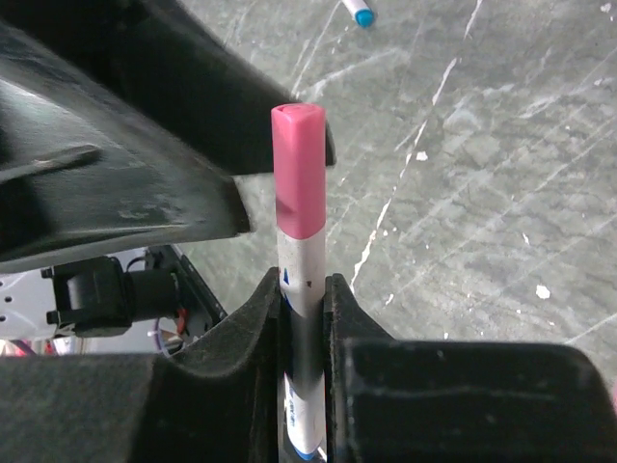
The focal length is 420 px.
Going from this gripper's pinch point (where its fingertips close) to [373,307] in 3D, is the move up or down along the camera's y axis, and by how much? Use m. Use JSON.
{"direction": "down", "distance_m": 0.038}

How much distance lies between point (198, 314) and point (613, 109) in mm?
447

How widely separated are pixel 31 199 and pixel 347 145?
0.803ft

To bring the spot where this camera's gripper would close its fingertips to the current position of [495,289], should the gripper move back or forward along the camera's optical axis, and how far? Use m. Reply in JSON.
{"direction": "forward", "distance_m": 0.091}

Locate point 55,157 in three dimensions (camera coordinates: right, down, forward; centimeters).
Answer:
(-6.0, -1.7, 10.1)

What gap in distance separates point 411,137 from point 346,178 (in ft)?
0.21

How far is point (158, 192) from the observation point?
0.307ft

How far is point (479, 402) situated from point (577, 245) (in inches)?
8.51

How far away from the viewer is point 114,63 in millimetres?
140

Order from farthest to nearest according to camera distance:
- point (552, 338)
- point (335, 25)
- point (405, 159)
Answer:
point (335, 25), point (405, 159), point (552, 338)

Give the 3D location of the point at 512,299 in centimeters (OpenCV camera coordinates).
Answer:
(11.6, 3.9, 23.3)

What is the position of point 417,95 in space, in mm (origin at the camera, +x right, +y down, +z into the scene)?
(74, -91, 276)

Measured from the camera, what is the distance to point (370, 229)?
311 mm

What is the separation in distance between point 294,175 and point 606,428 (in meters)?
0.07

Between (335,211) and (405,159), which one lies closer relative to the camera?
(405,159)

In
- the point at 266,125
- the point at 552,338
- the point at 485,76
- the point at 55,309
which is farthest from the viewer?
the point at 55,309

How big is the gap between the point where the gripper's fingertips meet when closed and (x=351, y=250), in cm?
18.0

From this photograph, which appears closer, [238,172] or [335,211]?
[238,172]

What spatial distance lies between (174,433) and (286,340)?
0.240 ft

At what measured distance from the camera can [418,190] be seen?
0.912 ft

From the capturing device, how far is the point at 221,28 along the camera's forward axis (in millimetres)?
465

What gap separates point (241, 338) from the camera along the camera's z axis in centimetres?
8.7

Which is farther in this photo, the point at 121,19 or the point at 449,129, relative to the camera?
the point at 449,129

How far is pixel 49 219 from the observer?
0.373ft

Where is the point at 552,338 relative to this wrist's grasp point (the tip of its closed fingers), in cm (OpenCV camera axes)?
(12.9, 3.9, 6.7)

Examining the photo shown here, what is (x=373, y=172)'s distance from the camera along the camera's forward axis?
0.31m

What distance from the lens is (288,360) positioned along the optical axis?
0.12 metres
